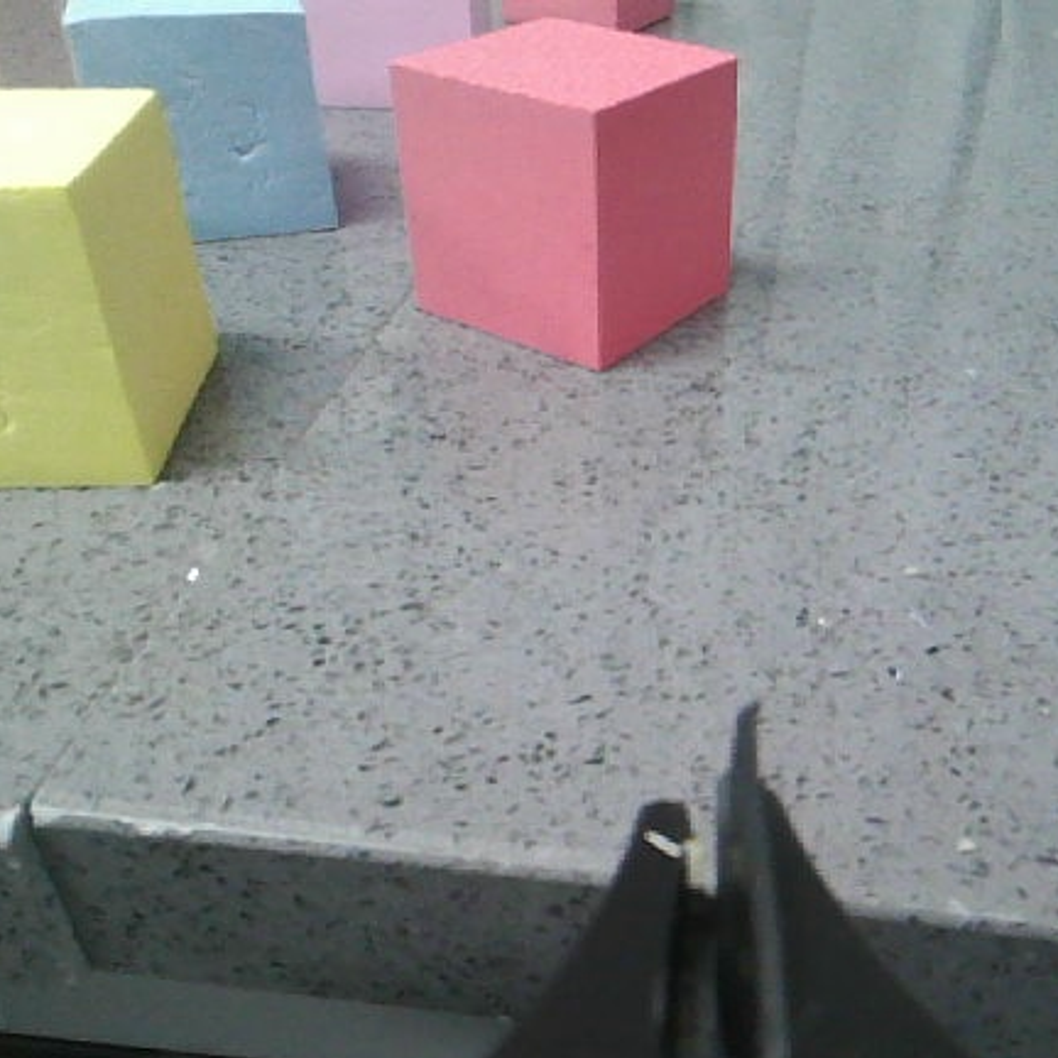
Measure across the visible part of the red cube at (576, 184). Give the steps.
Real span ~ 8.3 cm
Endpoints: (400, 184), (733, 184)
Apparent span = 733 - 400 = 333 px
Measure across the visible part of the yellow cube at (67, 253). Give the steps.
Real span ~ 8.2 cm
Endpoints: (67, 89), (67, 486)
Apparent span = 486 - 89 = 397 px
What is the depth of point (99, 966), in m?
0.19
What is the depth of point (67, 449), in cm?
24.0
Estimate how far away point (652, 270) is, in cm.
29.6
